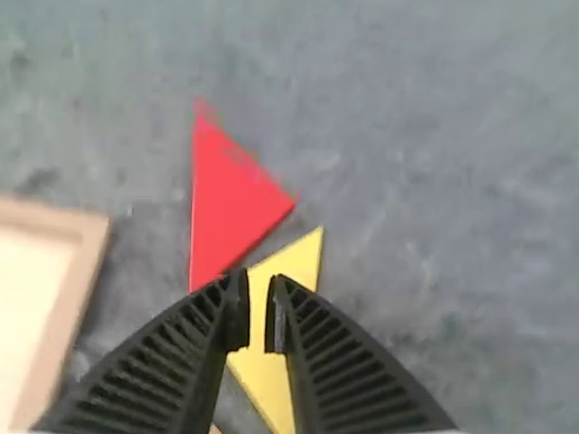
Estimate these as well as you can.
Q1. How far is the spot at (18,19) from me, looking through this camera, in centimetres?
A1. 27.7

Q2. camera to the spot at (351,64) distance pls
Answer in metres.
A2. 0.306

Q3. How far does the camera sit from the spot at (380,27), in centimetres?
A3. 32.9

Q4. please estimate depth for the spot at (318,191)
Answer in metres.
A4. 0.254

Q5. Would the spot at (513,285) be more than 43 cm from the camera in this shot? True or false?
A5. false

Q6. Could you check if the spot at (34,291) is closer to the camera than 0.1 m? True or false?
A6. false

